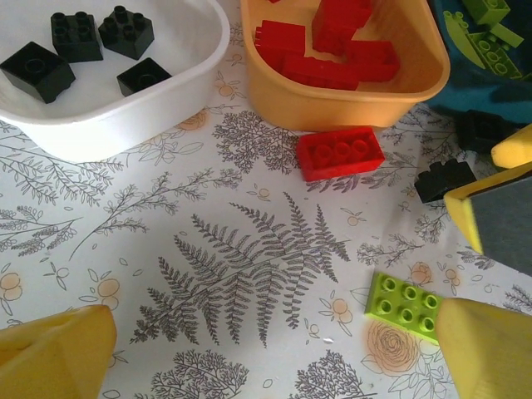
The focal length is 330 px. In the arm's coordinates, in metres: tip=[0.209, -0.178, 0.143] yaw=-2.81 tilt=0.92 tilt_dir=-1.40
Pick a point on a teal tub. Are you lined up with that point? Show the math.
Teal tub: at (465, 83)
Where the gripper would land if lowered straight down: (233, 339)
Error right in the image ≈ 0.183 m
Error up in the image ≈ 0.194 m
Image right, in the arm's axes = (cos(yaw), sin(yaw)) = (cos(-2.81), sin(-2.81)) = (-0.946, -0.326)
Image up, in the arm's axes = (-sin(yaw), cos(yaw)) = (0.326, -0.946)
Move = error right × image right + error up × image up = 0.183 × (-0.946, -0.326) + 0.194 × (0.326, -0.946) = (-0.110, -0.243) m
Target = tip + move = (0.209, -0.178) + (-0.110, -0.243) = (0.099, -0.421) m
Distance to move = √((-0.110)² + (-0.243)²) = 0.267 m
Lined up (within 0.02 m)? 0.267 ≥ 0.02, so no
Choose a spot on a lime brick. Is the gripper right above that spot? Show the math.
Lime brick: at (405, 305)
Where the gripper would land if lowered straight down: (233, 339)
Error right in the image ≈ 0.119 m
Error up in the image ≈ 0.021 m
Image right, in the arm's axes = (cos(yaw), sin(yaw)) = (cos(-2.81), sin(-2.81)) = (-0.946, -0.326)
Image up, in the arm's axes = (-sin(yaw), cos(yaw)) = (0.326, -0.946)
Move = error right × image right + error up × image up = 0.119 × (-0.946, -0.326) + 0.021 × (0.326, -0.946) = (-0.106, -0.059) m
Target = tip + move = (0.209, -0.178) + (-0.106, -0.059) = (0.103, -0.237) m
Distance to move = √((-0.106)² + (-0.059)²) = 0.121 m
Lined up (within 0.02 m)? 0.121 ≥ 0.02, so no
